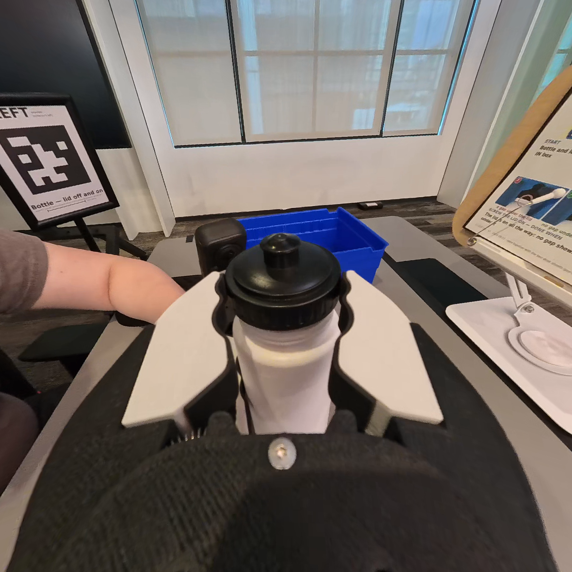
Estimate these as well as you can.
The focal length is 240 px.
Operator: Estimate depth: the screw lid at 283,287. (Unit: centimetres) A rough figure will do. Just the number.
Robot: 12
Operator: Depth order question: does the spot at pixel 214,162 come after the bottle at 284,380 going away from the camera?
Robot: Yes.
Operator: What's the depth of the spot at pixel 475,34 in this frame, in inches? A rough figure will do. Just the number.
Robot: 91
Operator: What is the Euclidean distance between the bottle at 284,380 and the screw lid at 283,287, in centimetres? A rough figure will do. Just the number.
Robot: 6
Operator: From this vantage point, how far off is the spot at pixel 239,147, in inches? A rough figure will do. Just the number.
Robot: 99
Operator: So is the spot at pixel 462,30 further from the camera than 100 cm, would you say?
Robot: Yes.
